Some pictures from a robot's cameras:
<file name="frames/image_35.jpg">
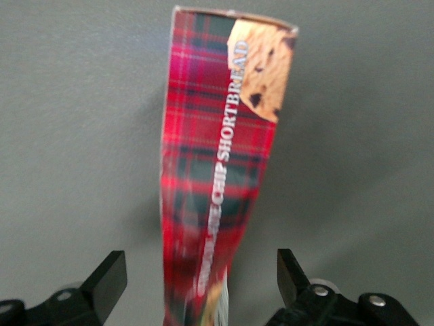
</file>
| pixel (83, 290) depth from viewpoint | 111mm. |
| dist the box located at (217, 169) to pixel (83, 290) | 77mm. |
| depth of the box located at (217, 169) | 112mm. |
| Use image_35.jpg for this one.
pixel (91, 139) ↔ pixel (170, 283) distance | 101mm. |
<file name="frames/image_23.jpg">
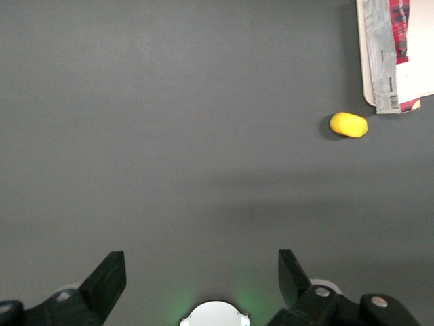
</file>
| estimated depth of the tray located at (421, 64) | 570mm. |
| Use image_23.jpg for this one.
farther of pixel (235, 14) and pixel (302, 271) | Pixel (235, 14). |
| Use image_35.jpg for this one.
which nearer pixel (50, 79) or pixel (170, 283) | Pixel (170, 283). |
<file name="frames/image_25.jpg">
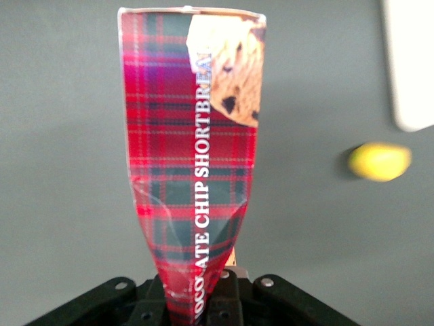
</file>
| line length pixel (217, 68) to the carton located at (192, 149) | 24mm. |
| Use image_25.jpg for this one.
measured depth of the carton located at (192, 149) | 76mm. |
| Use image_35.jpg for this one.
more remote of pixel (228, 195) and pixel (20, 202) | Pixel (20, 202). |
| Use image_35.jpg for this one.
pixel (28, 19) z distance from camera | 145mm. |
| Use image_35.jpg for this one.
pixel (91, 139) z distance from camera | 168mm. |
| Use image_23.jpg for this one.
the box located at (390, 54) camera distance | 516mm. |
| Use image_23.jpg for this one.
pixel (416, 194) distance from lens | 634mm. |
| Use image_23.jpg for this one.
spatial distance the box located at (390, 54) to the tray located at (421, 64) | 117mm. |
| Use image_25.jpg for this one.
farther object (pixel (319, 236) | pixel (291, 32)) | Pixel (319, 236). |
